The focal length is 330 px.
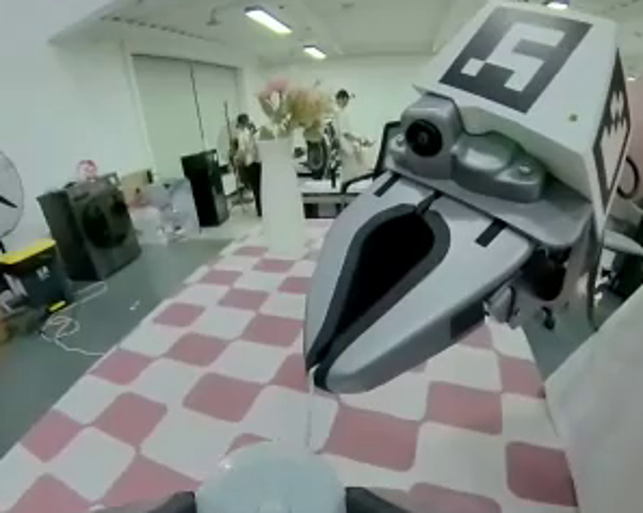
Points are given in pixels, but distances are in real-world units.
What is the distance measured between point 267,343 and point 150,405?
175mm

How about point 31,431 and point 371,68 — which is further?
point 371,68

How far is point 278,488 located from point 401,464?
0.692 ft

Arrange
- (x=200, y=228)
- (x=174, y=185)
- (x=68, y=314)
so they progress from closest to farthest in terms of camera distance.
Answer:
1. (x=68, y=314)
2. (x=174, y=185)
3. (x=200, y=228)

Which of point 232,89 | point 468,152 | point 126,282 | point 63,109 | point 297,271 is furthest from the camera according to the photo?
point 232,89

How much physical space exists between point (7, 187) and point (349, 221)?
317.2 centimetres

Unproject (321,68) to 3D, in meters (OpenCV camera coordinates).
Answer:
(0.083, -3.744, 6.350)

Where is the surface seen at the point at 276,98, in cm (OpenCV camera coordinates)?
(-7.8, -30.3, 61.2)

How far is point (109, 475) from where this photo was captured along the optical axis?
0.227m

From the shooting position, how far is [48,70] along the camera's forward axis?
244.0 cm

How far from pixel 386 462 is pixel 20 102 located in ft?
12.199

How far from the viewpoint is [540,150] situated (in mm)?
135

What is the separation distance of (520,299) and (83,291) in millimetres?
2987

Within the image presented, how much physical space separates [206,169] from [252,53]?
3.406 meters

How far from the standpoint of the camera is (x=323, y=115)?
2.063 feet

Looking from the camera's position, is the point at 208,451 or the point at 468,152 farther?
the point at 208,451

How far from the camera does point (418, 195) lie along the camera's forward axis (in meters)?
0.160

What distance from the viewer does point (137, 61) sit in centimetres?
377.2

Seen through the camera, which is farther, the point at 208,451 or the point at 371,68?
the point at 371,68

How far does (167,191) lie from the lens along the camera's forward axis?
3.602m

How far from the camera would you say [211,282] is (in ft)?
1.992

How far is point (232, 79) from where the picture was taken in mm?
6208

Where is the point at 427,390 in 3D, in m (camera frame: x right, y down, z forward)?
(0.124, 0.146, 0.343)
